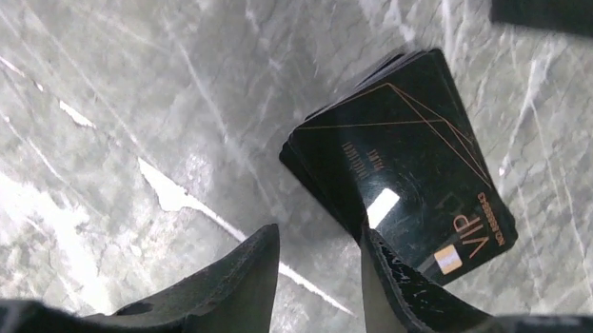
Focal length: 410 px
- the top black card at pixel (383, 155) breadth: 6 centimeters
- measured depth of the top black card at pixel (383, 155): 14 centimeters
